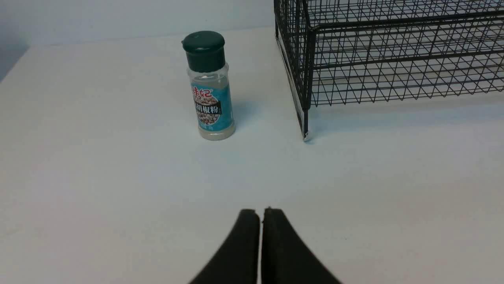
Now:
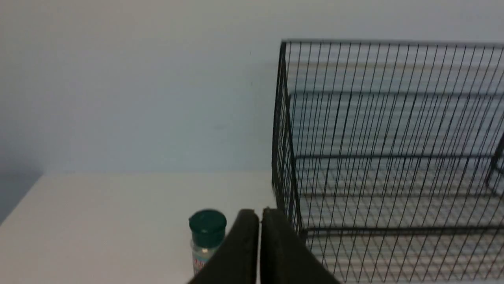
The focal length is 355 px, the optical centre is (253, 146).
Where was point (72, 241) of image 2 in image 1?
[67, 99]
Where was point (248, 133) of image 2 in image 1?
out of view
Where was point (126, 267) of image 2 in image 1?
[126, 115]
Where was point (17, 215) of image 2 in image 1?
[7, 82]
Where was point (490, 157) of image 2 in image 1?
out of view
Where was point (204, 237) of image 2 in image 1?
[201, 59]
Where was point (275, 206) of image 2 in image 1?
[280, 58]
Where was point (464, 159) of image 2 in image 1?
out of view
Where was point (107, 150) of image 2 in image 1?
[92, 15]
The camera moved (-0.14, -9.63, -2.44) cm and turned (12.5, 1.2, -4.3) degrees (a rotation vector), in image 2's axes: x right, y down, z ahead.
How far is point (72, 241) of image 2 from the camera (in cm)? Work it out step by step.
Match in image 1: (67, 99)
Lens distortion: small
Without the rotation = (67, 99) rotated by (-12.5, -1.2, 4.3) degrees = (60, 162)
Parallax in y = 162 − 241 = -79 px
Pixels from centre = 162 − 146 = 16 px
Depth = (focal length × move down − pixels from centre × move ahead) ÷ parallax = (355 × (-9.63) − 16 × (-2.44)) ÷ (-79) = (-3418.65 − (-39.04)) ÷ (-79) = -3379.61 ÷ (-79) = 42.8 cm
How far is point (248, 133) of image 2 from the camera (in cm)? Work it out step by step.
Match in image 1: out of view, so can't triangulate
Depth by eye ≈ 56.5 cm
